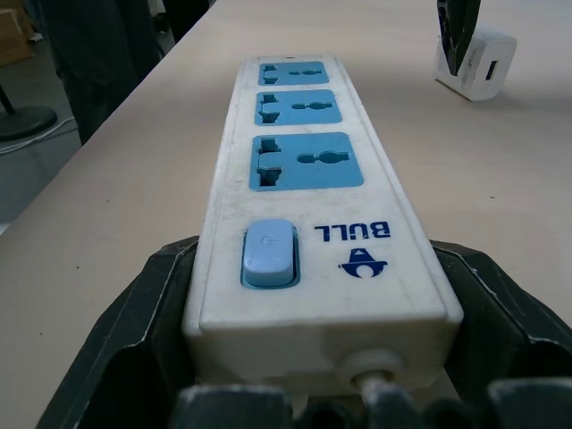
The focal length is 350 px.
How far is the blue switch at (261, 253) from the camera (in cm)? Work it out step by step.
True size ~ 1.0 cm
Edges: (243, 253), (294, 253)
Size in the image = 294 - 243 = 51 px
Distance from the camera = focal length * true size / size in the image = 350 * 1.0 / 51 = 6.9 cm
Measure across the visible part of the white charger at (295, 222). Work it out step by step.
True size ~ 5.1 cm
Edges: (206, 212), (426, 239)
Size in the image = sqrt((426 - 206)**2 + (239 - 212)**2) = 222 px
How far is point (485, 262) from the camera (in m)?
0.069
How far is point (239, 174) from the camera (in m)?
0.099
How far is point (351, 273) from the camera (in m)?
0.070
